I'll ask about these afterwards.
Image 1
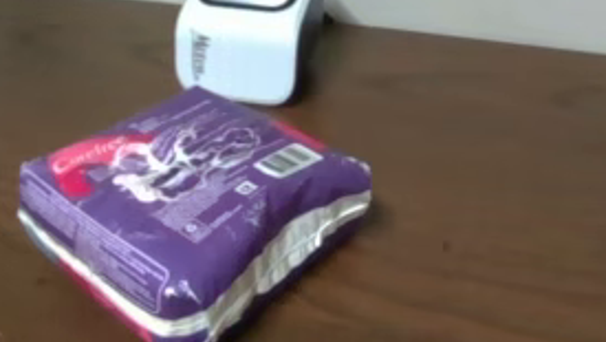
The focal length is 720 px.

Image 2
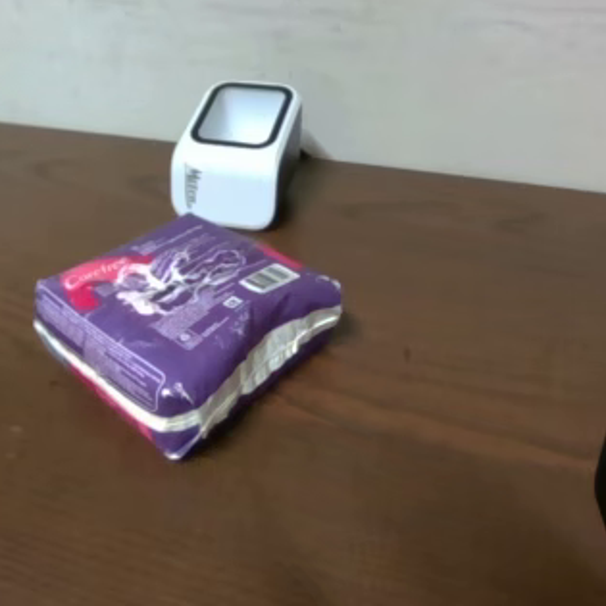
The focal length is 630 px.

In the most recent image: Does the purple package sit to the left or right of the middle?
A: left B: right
A
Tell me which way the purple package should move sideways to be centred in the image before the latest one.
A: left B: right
B
